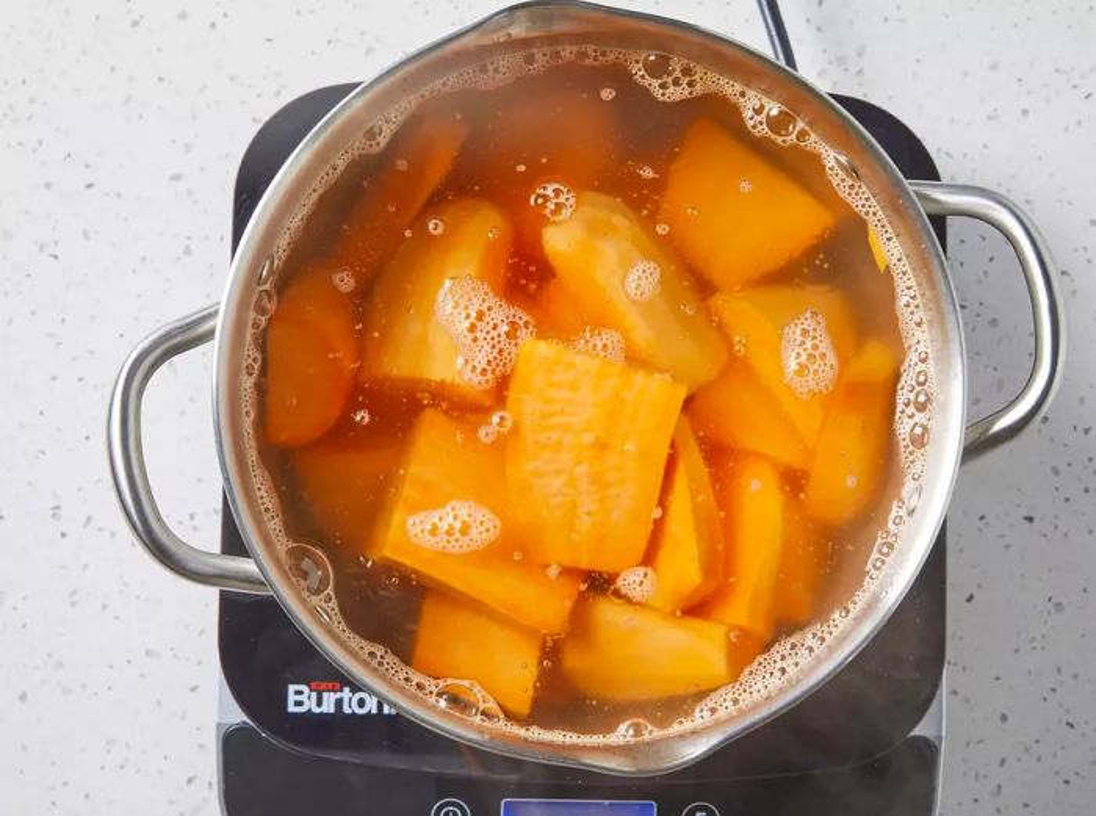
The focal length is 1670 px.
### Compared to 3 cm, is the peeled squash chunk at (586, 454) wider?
yes

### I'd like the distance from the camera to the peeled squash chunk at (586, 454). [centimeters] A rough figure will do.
approx. 57 cm

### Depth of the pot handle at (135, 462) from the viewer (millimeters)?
approx. 569 mm

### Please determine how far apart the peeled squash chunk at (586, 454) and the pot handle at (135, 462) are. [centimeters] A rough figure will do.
approx. 15 cm

